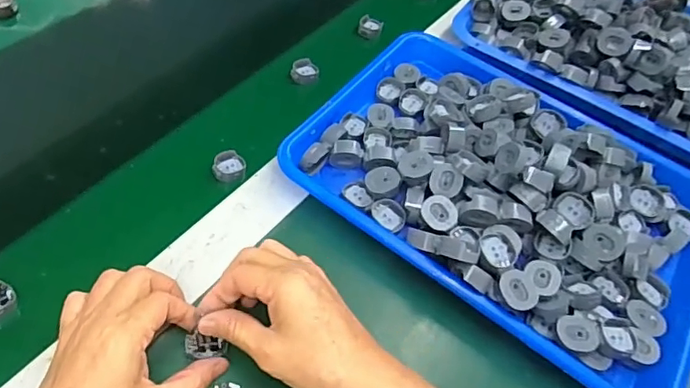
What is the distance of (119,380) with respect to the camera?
0.997ft

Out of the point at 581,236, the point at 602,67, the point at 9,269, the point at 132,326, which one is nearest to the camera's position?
the point at 132,326

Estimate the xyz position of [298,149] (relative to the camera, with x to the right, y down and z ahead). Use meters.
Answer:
(-0.042, -0.039, 0.462)

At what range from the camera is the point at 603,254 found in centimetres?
44.1

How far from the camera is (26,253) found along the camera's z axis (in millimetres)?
408

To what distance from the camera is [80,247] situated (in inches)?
16.64

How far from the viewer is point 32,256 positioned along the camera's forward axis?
40.8 centimetres

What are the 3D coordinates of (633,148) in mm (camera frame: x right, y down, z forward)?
(265, -45, 544)

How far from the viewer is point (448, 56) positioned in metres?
0.568

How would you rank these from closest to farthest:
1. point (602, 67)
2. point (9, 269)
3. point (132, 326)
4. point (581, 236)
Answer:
point (132, 326) → point (9, 269) → point (581, 236) → point (602, 67)

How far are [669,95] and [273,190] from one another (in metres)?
0.385

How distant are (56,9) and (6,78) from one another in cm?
14.0

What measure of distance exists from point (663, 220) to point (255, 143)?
361 mm

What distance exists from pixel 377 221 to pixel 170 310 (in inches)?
6.97

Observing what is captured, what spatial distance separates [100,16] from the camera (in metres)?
0.786

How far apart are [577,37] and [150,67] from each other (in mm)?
663

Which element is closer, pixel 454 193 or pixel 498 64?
pixel 454 193

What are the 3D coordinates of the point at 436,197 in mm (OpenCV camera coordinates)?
(69, 2, 441)

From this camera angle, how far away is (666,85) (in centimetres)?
54.8

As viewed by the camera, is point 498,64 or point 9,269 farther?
point 498,64

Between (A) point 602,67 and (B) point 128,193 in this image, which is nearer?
(B) point 128,193

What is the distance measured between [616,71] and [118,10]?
68.6 centimetres

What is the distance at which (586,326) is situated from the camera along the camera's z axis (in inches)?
16.17
